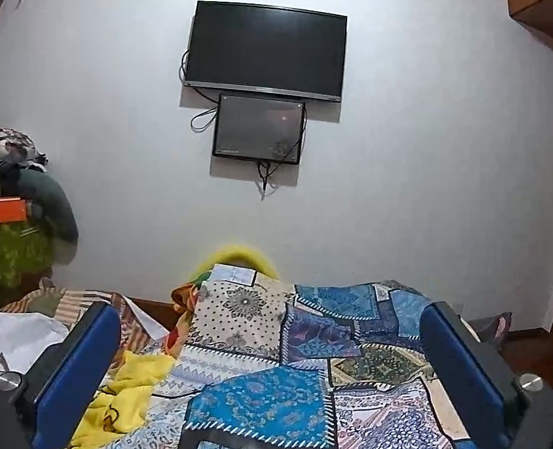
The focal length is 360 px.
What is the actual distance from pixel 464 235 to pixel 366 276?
2.002 feet

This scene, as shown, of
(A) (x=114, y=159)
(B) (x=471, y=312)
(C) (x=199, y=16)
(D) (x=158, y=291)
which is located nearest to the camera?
(C) (x=199, y=16)

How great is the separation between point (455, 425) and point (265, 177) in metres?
1.404

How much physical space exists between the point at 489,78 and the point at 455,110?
33.8cm

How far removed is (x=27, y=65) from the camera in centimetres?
151.3

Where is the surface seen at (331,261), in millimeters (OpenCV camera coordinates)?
(276, 188, 1792)

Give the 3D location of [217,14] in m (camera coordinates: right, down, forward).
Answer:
(-0.278, -0.986, 1.480)

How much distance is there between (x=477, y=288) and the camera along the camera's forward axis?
6.172 ft

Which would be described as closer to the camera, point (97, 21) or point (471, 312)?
point (97, 21)

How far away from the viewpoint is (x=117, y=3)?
1.496 meters

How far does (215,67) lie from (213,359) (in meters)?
1.284

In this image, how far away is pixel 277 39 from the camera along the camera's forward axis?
1.518 metres

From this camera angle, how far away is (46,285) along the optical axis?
155.7cm

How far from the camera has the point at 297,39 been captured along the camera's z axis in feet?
4.993

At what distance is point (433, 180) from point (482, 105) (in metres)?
0.538

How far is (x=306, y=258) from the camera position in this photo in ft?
5.848

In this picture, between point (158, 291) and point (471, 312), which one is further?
point (471, 312)

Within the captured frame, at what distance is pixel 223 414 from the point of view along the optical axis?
0.476 m

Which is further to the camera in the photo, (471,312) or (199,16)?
(471,312)

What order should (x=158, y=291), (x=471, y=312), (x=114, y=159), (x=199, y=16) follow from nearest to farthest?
(x=199, y=16) < (x=114, y=159) < (x=158, y=291) < (x=471, y=312)

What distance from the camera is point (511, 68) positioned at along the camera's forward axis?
1.656 meters

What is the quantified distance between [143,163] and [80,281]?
0.744 m

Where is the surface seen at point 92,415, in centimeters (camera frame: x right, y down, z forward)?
(-34.1, 36.6, 54.5)
